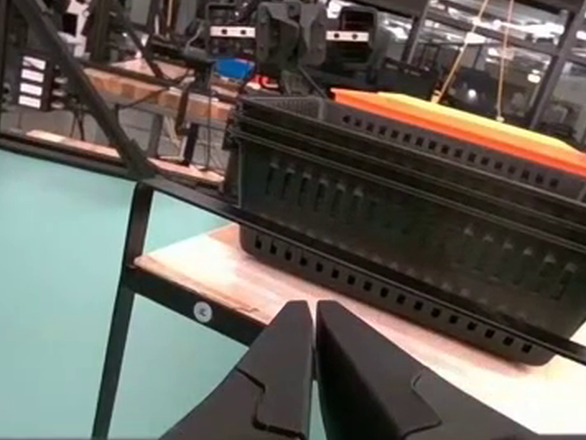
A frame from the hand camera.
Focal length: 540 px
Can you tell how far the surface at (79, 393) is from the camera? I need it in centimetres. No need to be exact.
~32 centimetres.
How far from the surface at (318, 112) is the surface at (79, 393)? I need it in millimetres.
~224 millimetres.
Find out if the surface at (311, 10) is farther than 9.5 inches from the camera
Yes.
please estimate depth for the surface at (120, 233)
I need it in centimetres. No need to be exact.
~57 centimetres.
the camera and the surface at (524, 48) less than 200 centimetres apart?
No.
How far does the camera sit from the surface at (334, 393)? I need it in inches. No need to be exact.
~3 inches.
